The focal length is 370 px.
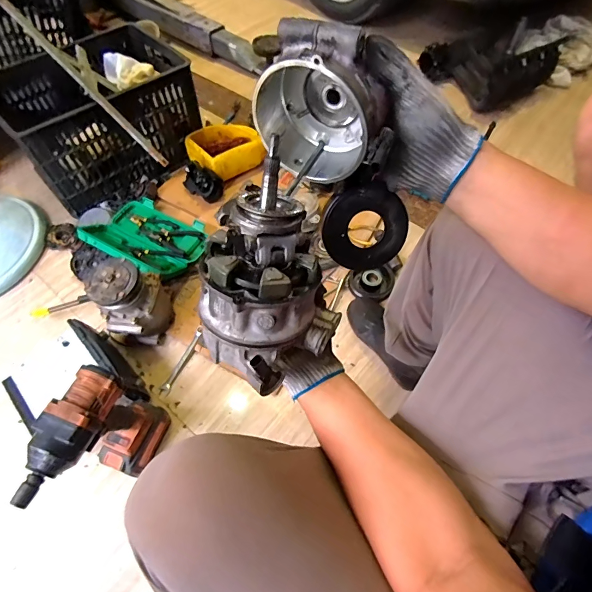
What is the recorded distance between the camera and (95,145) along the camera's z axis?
1003 mm

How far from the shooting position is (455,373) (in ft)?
1.278

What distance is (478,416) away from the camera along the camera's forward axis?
376mm

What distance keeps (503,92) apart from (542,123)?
0.200 m

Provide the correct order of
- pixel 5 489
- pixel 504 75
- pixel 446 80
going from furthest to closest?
1. pixel 446 80
2. pixel 504 75
3. pixel 5 489

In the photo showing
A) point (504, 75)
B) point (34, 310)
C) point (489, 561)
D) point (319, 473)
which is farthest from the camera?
point (504, 75)

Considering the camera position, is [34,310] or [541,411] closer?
[541,411]

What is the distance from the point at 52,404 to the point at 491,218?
607 mm

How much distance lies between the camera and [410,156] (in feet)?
1.102

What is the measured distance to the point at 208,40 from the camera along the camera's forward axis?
4.988ft

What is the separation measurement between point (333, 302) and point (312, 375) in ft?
1.898

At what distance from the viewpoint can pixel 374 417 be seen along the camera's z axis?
0.368m

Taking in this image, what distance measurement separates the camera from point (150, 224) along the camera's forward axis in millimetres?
1043

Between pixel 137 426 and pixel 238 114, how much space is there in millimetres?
1190

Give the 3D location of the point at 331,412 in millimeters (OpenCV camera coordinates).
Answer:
(36, 118, 371)

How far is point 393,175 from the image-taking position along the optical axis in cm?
35.9

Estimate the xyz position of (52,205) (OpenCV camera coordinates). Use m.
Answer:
(-0.752, -0.280, 1.133)

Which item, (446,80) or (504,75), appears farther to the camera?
(446,80)

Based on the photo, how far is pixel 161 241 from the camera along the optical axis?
0.997 meters

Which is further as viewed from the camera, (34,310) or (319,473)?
(34,310)

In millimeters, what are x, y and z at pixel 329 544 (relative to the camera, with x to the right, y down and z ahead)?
(26, 192, 283)

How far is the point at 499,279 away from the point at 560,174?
54.20 inches

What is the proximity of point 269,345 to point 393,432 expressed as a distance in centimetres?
15.0
